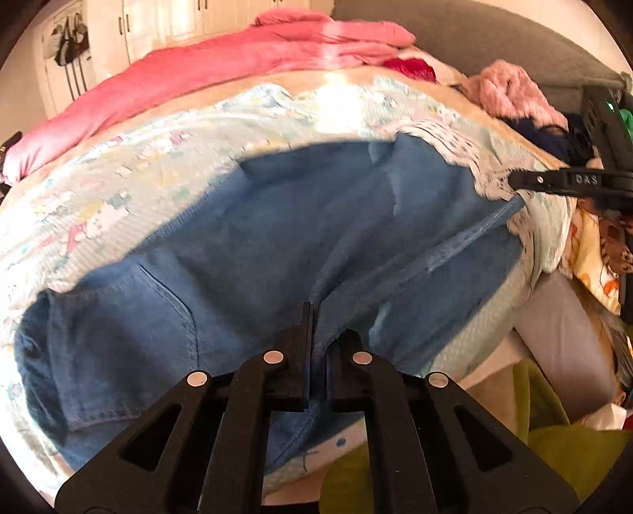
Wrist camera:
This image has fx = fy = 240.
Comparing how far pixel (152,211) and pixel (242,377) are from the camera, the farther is pixel (152,211).
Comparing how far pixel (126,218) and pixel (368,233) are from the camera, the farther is pixel (126,218).
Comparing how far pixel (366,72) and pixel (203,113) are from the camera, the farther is pixel (366,72).
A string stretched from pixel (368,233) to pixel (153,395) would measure one hundred eighty millimetres.
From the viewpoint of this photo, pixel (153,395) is ninety-nine millimetres away.
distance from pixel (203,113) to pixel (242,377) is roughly four hundred sixty-four millimetres
